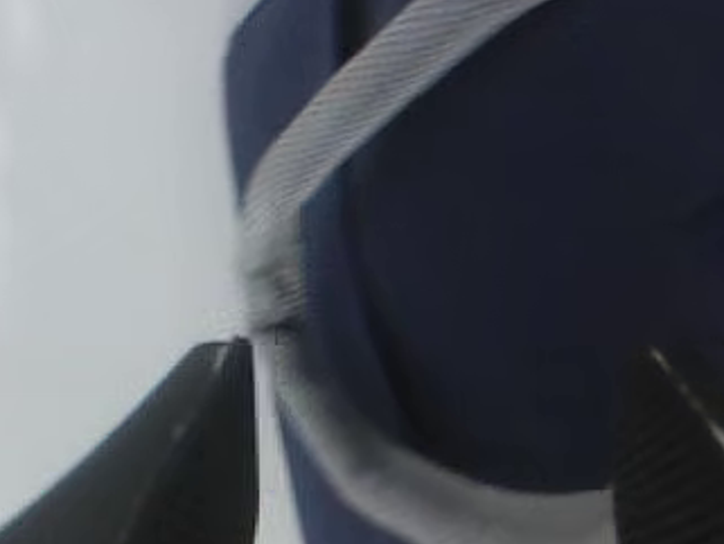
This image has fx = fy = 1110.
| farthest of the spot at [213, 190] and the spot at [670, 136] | spot at [213, 190] |
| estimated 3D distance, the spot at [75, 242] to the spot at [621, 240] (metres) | 0.238 |
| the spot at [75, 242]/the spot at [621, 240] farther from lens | spot at [75, 242] |
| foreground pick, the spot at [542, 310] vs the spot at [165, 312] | spot at [542, 310] |
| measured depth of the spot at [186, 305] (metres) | 0.374 |
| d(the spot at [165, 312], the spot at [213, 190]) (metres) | 0.043 |
